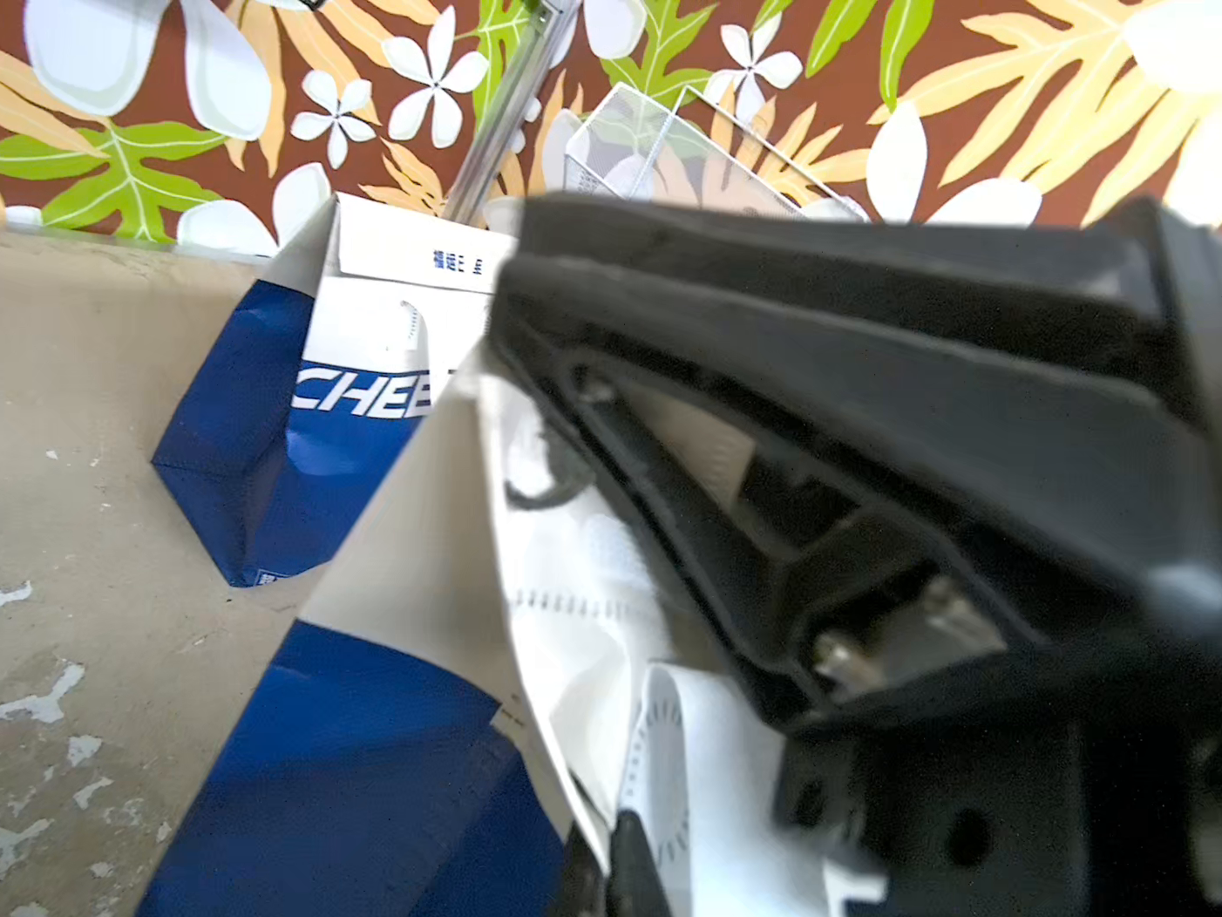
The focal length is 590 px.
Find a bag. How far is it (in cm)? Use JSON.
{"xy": [348, 336], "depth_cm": 32.9}
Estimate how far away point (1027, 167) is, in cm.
52.6
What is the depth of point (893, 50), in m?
0.560
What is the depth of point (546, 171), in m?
0.789
